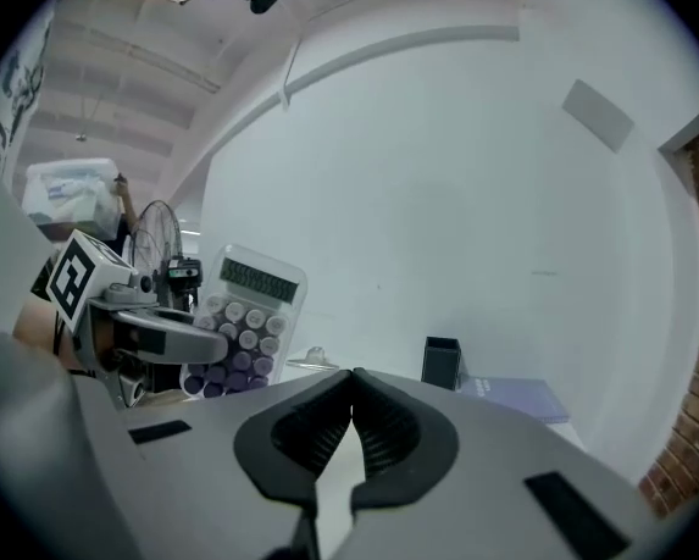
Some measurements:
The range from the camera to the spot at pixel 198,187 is 77.5 inches.
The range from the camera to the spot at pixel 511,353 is 16.8 inches.
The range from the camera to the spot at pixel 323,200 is 29.4 inches.
